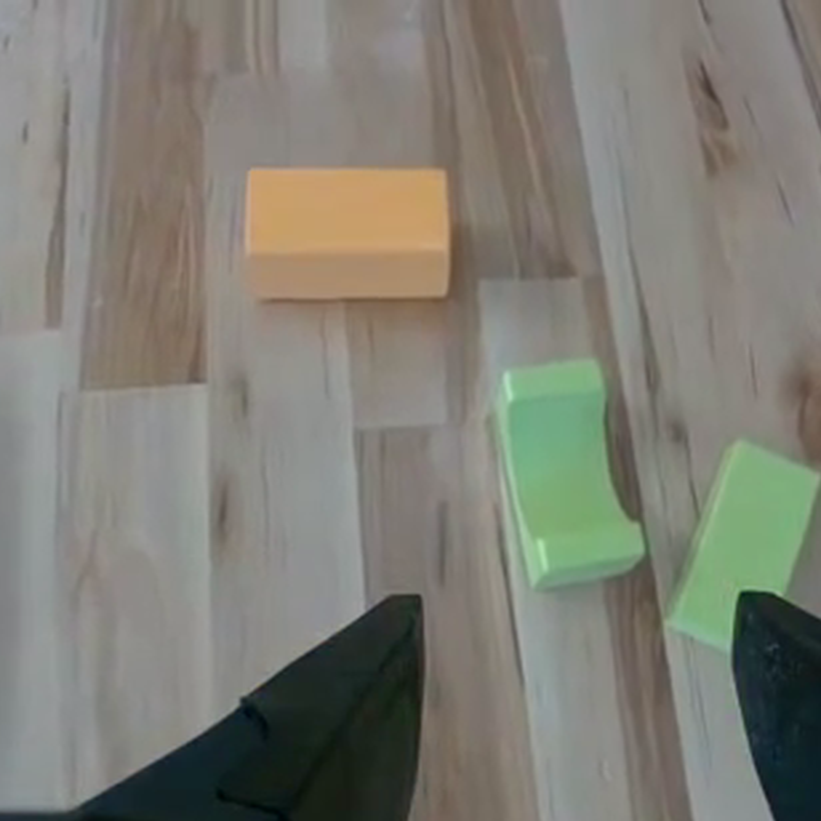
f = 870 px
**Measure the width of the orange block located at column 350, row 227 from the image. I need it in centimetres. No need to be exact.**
Approximately 4 cm.

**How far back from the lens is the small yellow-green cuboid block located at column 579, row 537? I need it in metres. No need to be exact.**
Roughly 0.24 m from the viewpoint.

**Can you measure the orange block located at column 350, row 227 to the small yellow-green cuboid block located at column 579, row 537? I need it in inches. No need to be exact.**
Roughly 5 in.

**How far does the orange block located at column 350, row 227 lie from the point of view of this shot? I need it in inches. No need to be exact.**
Estimated at 10 in.

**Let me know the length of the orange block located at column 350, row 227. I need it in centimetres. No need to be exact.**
Probably 6 cm.

